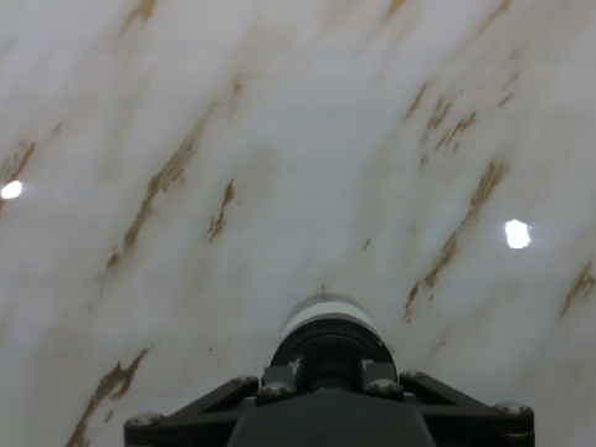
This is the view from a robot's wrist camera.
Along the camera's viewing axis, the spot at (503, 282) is 15.0 inches out.
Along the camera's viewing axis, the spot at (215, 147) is 15.3 inches out.
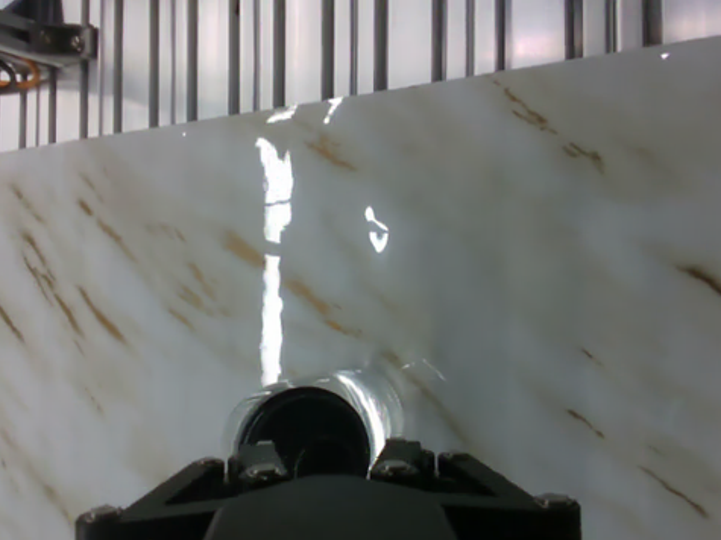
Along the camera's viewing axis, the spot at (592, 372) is 14.8 inches out.
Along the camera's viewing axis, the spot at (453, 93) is 16.4 inches out.
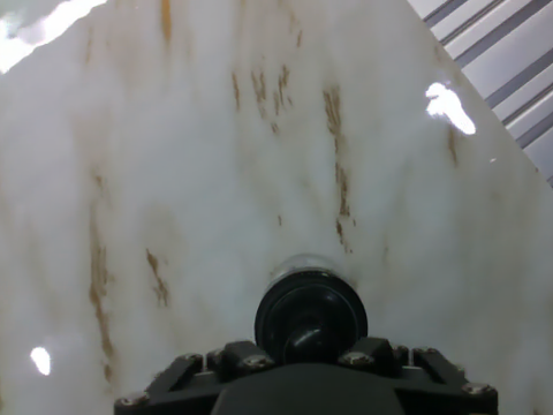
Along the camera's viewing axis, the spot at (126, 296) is 15.9 inches out.
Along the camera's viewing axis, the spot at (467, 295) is 15.6 inches out.
